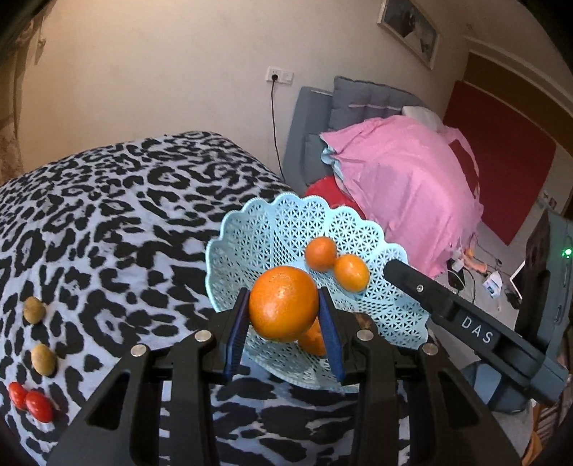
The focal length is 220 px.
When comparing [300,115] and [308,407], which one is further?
[300,115]

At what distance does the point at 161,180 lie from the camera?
302 millimetres

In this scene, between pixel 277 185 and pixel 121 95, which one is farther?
pixel 121 95

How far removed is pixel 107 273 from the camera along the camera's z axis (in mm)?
172

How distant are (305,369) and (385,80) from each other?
2.136 meters

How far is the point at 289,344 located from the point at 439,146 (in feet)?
4.448

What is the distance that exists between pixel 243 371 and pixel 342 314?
111 mm

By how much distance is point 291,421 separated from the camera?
124 mm

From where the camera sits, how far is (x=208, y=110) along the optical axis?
1012 mm

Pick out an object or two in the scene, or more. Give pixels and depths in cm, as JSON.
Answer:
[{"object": "pink cover", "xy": [405, 179], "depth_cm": 86.5}, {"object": "pale blue lattice basket", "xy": [250, 229], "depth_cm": 22.9}]

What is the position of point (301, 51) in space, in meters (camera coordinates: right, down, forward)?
(0.093, -1.108, 1.018)

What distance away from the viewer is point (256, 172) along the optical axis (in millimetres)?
390

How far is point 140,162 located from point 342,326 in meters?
0.424

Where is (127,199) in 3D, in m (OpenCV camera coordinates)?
(-0.225, -0.048, 0.252)

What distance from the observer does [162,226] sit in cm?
24.0

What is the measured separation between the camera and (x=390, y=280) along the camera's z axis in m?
0.154

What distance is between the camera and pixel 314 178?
135.4cm

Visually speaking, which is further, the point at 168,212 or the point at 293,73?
the point at 293,73
